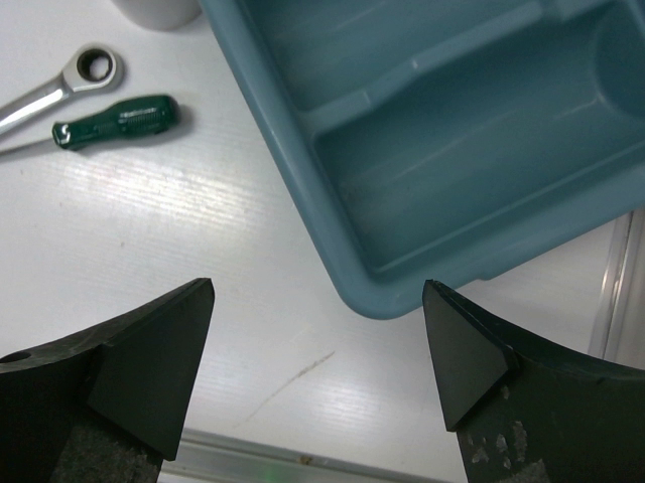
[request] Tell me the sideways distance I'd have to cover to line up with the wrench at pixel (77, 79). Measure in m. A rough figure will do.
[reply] Left: 0.20 m.
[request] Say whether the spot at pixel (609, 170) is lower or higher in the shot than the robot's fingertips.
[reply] Higher.
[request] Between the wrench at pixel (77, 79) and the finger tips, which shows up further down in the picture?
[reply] The finger tips.
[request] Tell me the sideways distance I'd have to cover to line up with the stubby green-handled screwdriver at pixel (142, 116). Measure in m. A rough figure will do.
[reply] Left: 0.14 m.
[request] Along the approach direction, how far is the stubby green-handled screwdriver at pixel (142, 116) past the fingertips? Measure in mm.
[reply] About 179 mm.
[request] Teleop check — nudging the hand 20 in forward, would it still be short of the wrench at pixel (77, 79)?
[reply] Nope.
